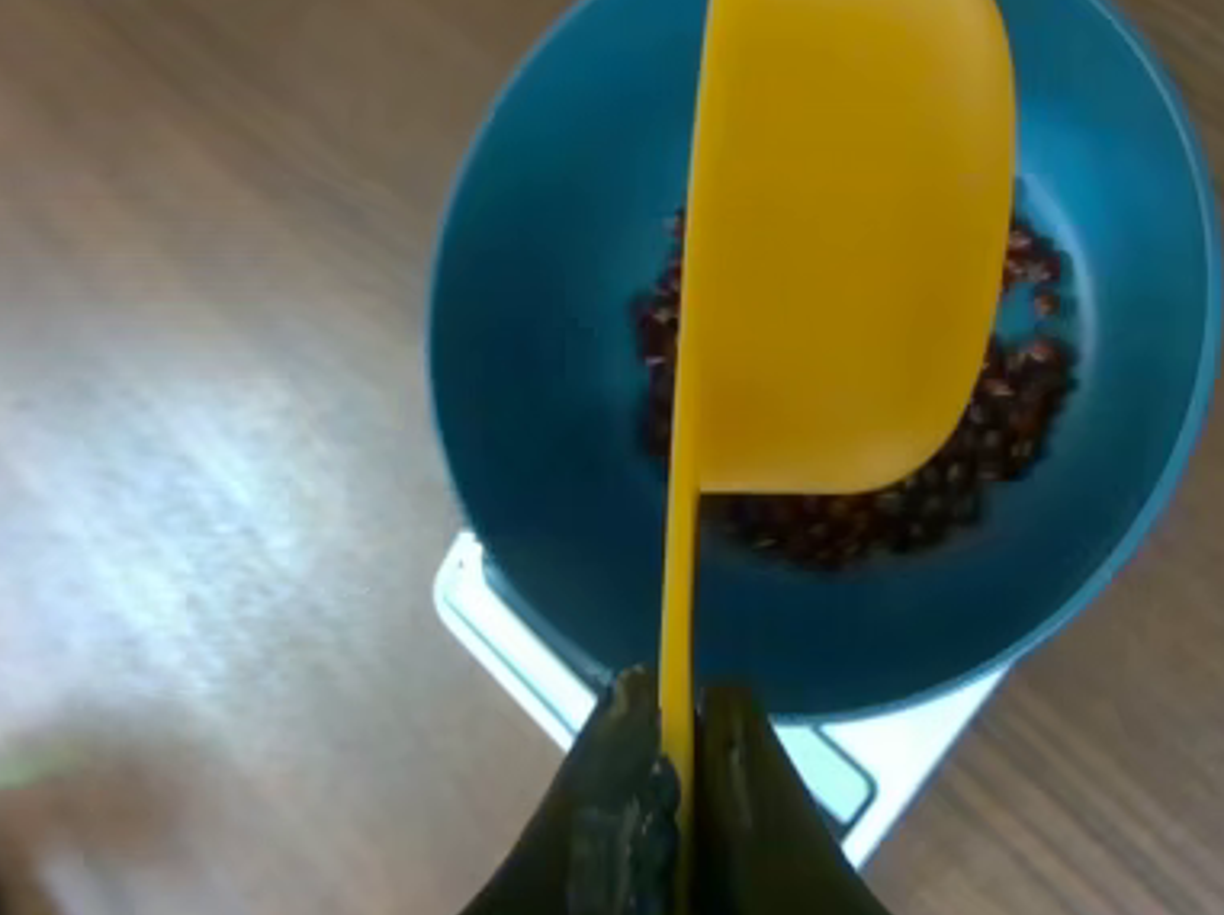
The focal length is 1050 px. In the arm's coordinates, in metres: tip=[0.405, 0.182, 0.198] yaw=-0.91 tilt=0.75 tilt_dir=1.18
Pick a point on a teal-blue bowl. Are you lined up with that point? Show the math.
Teal-blue bowl: at (862, 640)
Going straight down, the gripper lands at: (953, 634)
Error right in the image ≈ -0.023 m
Error up in the image ≈ -0.004 m
Image right, in the arm's axes = (cos(yaw), sin(yaw)) = (cos(-0.91), sin(-0.91)) = (0.614, -0.790)
Image up, in the arm's axes = (-sin(yaw), cos(yaw)) = (0.790, 0.614)
Move = error right · image right + error up · image up = -0.023 · (0.614, -0.790) + (-0.004) · (0.790, 0.614) = (-0.017, 0.016) m
Target = tip + move = (0.405, 0.182) + (-0.017, 0.016) = (0.388, 0.198) m
Distance to move = √((-0.017)² + 0.016²) = 0.023 m
Lined up (within 0.02 m)? 0.023 ≥ 0.02, so no
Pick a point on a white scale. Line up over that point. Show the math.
White scale: at (869, 759)
Going straight down, the gripper lands at: (953, 634)
Error right in the image ≈ -0.035 m
Error up in the image ≈ -0.036 m
Image right, in the arm's axes = (cos(yaw), sin(yaw)) = (cos(-0.91), sin(-0.91)) = (0.614, -0.790)
Image up, in the arm's axes = (-sin(yaw), cos(yaw)) = (0.790, 0.614)
Move = error right · image right + error up · image up = -0.035 · (0.614, -0.790) + (-0.036) · (0.790, 0.614) = (-0.050, 0.006) m
Target = tip + move = (0.405, 0.182) + (-0.050, 0.006) = (0.355, 0.188) m
Distance to move = √((-0.050)² + 0.006²) = 0.050 m
Lined up before moving (within 0.02 m)? 0.050 ≥ 0.02, so no
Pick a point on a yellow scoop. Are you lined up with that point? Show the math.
Yellow scoop: at (852, 126)
Going straight down, the gripper lands at: (953, 634)
Error right in the image ≈ 0.017 m (measured parallel to the ground, though from here the point appears left of the landing spot)
Error up in the image ≈ 0.056 m
Image right, in the arm's axes = (cos(yaw), sin(yaw)) = (cos(-0.91), sin(-0.91)) = (0.614, -0.790)
Image up, in the arm's axes = (-sin(yaw), cos(yaw)) = (0.790, 0.614)
Move = error right · image right + error up · image up = 0.017 · (0.614, -0.790) + 0.056 · (0.790, 0.614) = (0.055, 0.021) m
Target = tip + move = (0.405, 0.182) + (0.055, 0.021) = (0.460, 0.203) m
Distance to move = √(0.055² + 0.021²) = 0.059 m
Lined up (within 0.02 m)? 0.059 ≥ 0.02, so no
